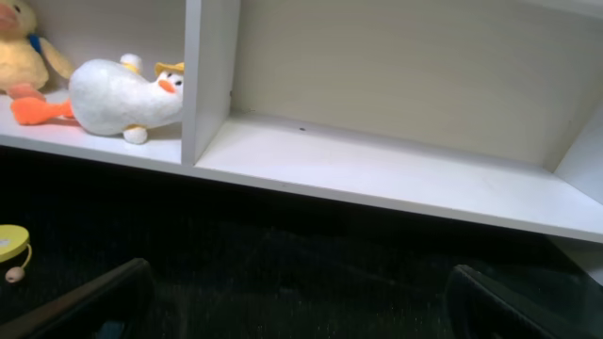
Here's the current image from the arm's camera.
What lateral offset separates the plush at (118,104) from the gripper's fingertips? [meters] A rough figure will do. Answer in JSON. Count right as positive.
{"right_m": -0.18}

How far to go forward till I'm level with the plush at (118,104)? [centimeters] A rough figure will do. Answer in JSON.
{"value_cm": 22}

